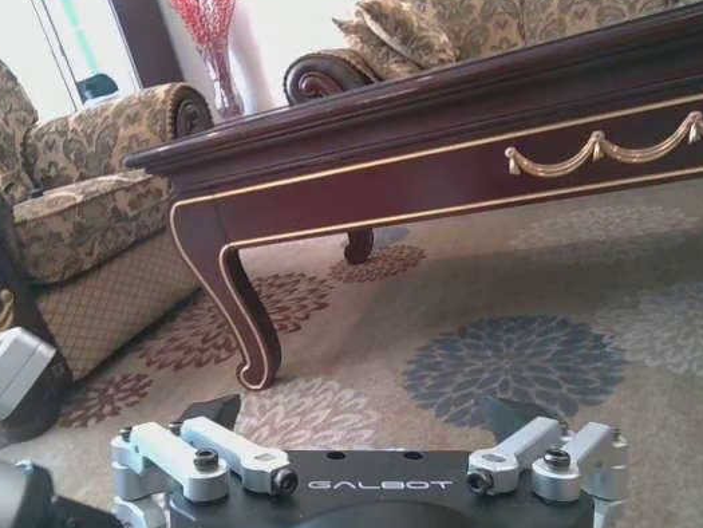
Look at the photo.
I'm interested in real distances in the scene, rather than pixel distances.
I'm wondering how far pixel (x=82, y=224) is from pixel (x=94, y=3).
2.07 m
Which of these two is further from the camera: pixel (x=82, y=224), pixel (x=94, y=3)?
pixel (x=94, y=3)
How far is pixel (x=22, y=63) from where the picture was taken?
2.99 m
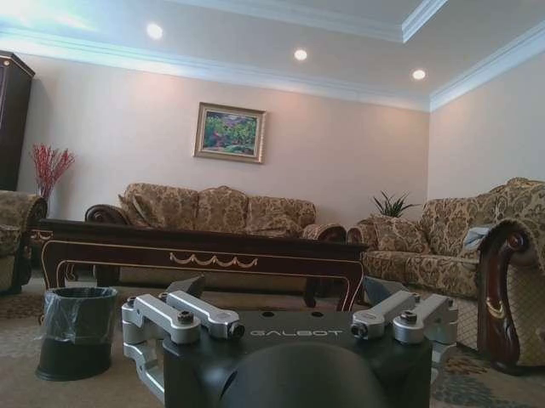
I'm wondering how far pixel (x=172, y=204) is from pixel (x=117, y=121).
1.20 m
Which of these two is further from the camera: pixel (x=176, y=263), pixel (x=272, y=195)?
pixel (x=272, y=195)
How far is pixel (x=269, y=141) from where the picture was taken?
3.98 m
